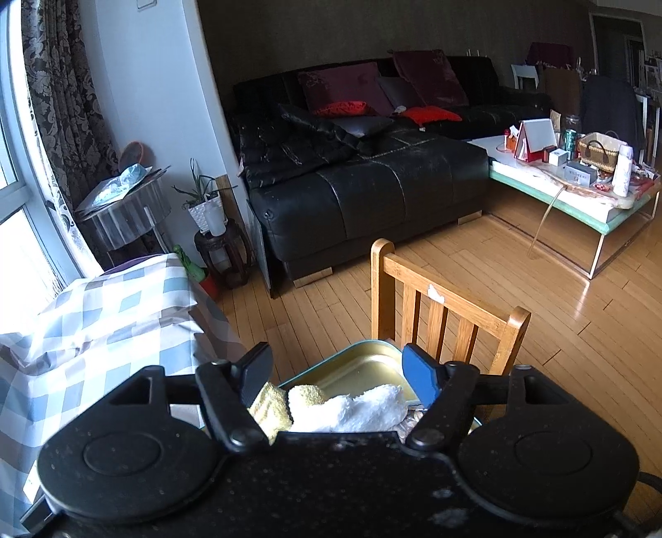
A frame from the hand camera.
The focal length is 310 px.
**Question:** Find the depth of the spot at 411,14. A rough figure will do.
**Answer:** 199 centimeters or so.

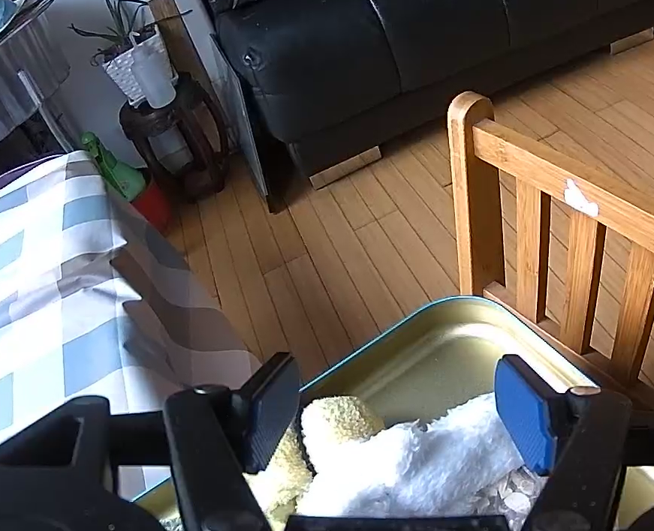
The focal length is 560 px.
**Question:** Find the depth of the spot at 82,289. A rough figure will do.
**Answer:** 51 centimeters or so.

